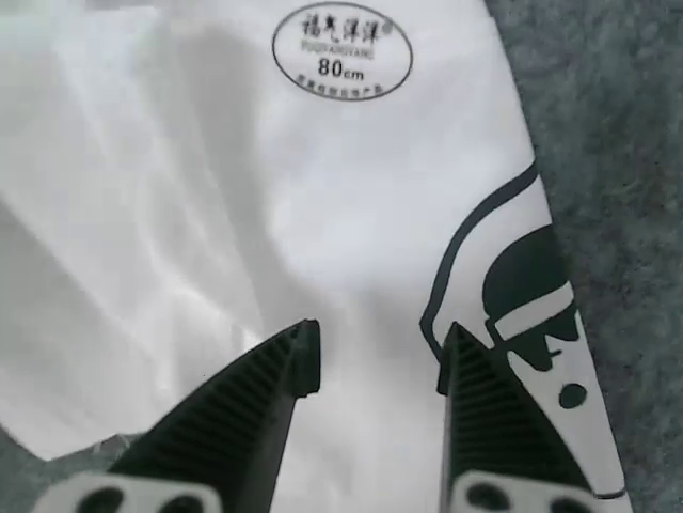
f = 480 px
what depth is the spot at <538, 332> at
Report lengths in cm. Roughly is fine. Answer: About 17 centimeters
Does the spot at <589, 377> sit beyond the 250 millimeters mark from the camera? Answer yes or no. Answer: No
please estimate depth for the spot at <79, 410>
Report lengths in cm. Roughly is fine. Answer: About 17 centimeters
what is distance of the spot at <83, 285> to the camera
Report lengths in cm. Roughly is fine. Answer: About 15 centimeters
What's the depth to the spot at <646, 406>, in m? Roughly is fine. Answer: About 0.18 meters
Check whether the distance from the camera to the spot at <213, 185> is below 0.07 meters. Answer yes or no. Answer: No
